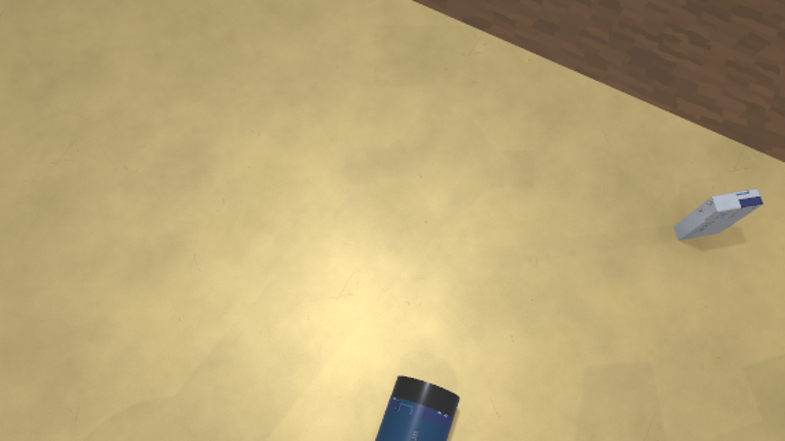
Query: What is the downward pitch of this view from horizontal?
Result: 67 deg
